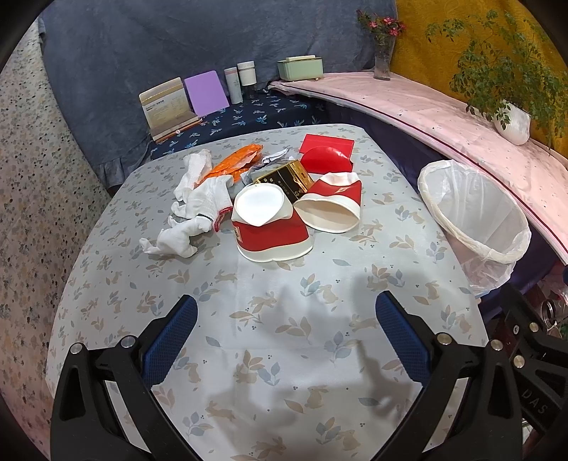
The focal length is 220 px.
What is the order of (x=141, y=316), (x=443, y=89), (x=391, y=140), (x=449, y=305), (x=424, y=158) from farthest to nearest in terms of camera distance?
1. (x=443, y=89)
2. (x=391, y=140)
3. (x=424, y=158)
4. (x=141, y=316)
5. (x=449, y=305)

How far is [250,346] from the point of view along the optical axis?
0.624 ft

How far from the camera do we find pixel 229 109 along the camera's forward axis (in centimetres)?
85.2

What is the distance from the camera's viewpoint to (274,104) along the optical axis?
0.822 meters

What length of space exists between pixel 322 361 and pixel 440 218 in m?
0.240

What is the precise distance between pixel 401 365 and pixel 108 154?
45.03 inches

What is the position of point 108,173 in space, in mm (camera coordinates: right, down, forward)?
(-804, -258, 731)

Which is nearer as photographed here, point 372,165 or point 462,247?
point 462,247

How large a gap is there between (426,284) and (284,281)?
0.164 m

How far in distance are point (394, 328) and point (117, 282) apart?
0.358 meters

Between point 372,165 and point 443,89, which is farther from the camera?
point 443,89

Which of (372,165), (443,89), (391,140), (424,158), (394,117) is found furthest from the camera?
(443,89)

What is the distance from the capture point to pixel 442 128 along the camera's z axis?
0.381 metres

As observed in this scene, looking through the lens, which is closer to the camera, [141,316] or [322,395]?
[322,395]

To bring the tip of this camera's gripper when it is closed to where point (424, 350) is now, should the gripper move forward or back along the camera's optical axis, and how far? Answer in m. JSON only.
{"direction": "back", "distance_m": 0.072}

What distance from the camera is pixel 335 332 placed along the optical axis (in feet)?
0.624

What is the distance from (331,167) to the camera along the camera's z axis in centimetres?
34.6

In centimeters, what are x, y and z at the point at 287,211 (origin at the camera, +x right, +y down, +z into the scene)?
(0.2, -1.7, 20.4)

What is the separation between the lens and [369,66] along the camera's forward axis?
1005 mm

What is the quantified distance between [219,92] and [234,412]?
110.7cm

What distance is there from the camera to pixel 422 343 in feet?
0.204

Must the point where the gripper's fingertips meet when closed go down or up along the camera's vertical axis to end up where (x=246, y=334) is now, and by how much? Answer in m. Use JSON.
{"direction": "down", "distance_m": 0.071}

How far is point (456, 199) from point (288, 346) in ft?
1.527

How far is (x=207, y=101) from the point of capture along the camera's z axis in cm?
83.5

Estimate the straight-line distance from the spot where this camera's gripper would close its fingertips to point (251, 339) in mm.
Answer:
104

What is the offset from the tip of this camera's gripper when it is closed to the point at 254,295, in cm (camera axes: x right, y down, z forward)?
(-3.4, 3.7, 10.0)

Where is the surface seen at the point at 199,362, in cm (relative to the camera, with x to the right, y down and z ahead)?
(-8.7, 13.6, 18.0)
